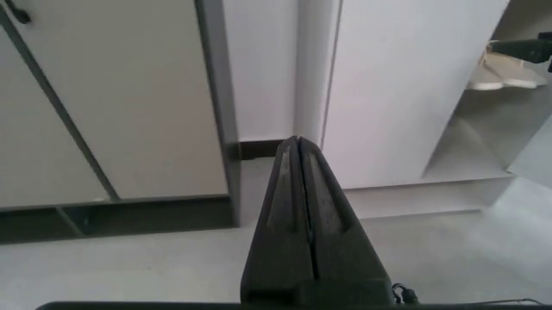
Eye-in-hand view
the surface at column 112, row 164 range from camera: 540 millimeters.
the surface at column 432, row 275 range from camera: 643 millimeters.
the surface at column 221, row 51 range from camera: 534 millimeters.
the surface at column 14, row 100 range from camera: 448 millimeters.
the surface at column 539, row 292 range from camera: 622 millimeters.
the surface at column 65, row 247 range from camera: 676 millimeters.
